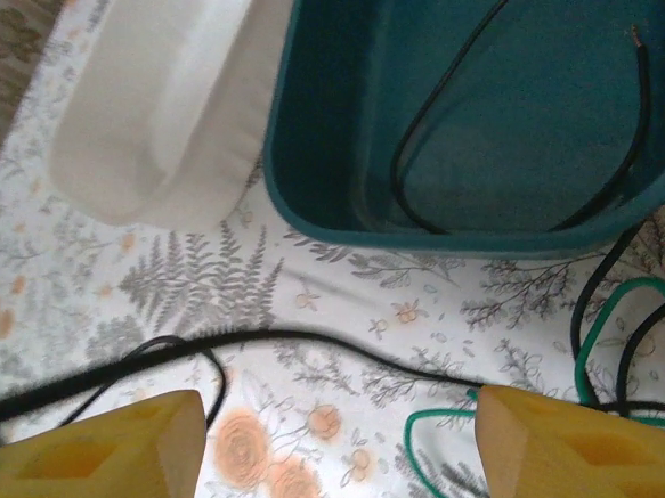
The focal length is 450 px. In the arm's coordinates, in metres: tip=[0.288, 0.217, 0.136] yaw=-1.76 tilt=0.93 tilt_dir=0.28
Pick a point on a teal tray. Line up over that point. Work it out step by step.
Teal tray: pixel (528, 130)
Where the gripper would land: (483, 406)
Gap right in the picture ~ 0.039 m
Gap up in the picture ~ 0.120 m
Picture right, in the arm's axes = (cos(yaw), sin(yaw)) = (cos(-1.76), sin(-1.76)) = (-0.188, -0.982)
Picture up, in the arm's axes = (-sin(yaw), cos(yaw)) = (0.982, -0.188)
Move = gap right * picture right + gap up * picture up = 0.039 * (-0.188, -0.982) + 0.120 * (0.982, -0.188) = (0.111, -0.061) m
New position = tip + move = (0.288, 0.217) + (0.111, -0.061) = (0.399, 0.156) m
Length of the move = sqrt(0.111**2 + (-0.061)**2) = 0.127 m
Already lined up (within 0.02 m)? 0.127 >= 0.02, so no
